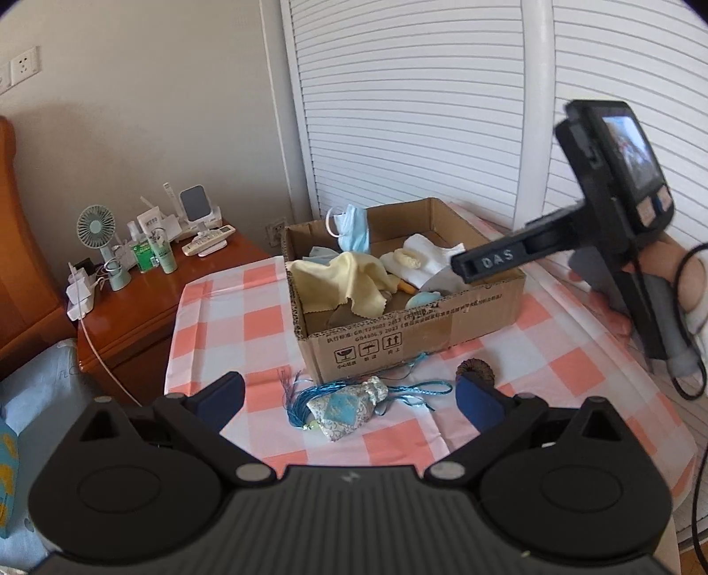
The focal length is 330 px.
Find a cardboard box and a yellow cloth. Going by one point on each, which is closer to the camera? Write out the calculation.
Cardboard box: pixel (370, 346), depth ≈ 32.2 cm
Yellow cloth: pixel (355, 276), depth ≈ 36.0 cm
Depths: 32.2 < 36.0
Closer to the camera: cardboard box
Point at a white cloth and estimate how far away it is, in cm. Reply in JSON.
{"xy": [433, 258], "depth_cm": 45.4}
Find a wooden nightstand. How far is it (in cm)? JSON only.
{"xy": [128, 324], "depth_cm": 55.5}
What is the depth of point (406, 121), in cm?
64.4
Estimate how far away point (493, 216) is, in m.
0.60
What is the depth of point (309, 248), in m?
0.51
